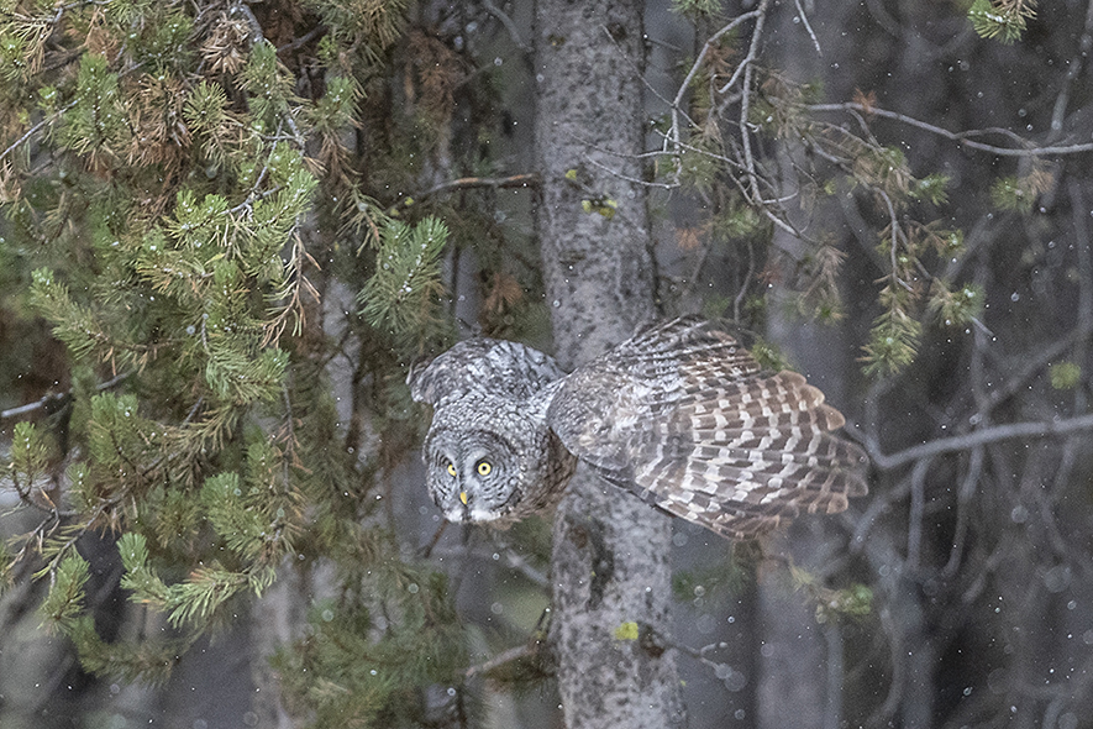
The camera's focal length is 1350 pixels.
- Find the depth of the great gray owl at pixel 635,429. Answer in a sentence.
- The z-distance from the camera to the great gray owl at pixel 635,429 is 2.1 metres.
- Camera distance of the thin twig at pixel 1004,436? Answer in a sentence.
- Seen from the camera, the thin twig at pixel 1004,436 lies at a depth of 2.3 metres.
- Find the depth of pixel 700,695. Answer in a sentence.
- Pixel 700,695 lies at roughly 2.2 metres from the camera.
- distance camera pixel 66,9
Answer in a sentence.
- Pixel 66,9 is at a depth of 2.1 metres.
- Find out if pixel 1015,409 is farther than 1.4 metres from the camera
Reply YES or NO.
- YES
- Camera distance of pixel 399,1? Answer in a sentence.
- Pixel 399,1 lies at roughly 2.1 metres from the camera.
